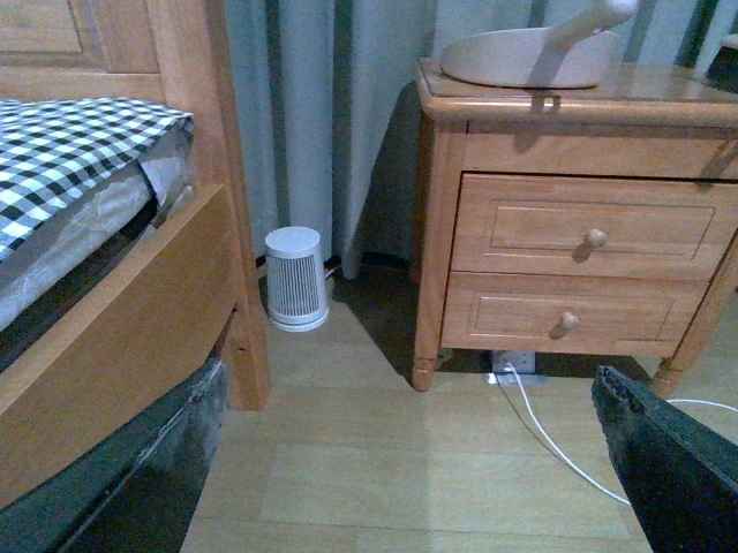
> Check whether the width of the small white cylinder at column 295, row 281 is under 0.2 m.
(A) Yes
(B) No
A
> Estimate the physical length of the small white cylinder at column 295, row 281 from the picture.
(A) 0.112 m
(B) 0.222 m
(C) 0.312 m
(D) 0.157 m
B
